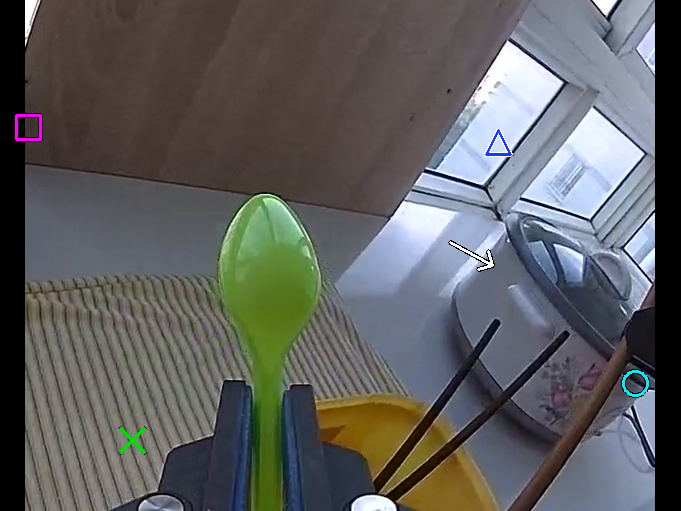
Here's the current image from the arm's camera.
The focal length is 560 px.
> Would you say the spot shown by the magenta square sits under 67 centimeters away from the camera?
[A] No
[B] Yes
B
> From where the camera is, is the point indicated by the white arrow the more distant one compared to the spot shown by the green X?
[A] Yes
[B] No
A
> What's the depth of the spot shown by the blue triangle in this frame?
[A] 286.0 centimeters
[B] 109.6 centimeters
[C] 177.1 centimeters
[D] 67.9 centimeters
B
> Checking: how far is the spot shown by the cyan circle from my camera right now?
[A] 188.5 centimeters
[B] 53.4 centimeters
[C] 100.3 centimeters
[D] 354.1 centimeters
B
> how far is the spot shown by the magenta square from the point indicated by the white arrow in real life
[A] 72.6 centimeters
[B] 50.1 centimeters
B
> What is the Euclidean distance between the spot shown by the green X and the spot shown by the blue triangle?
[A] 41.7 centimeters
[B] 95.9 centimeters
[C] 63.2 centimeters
B
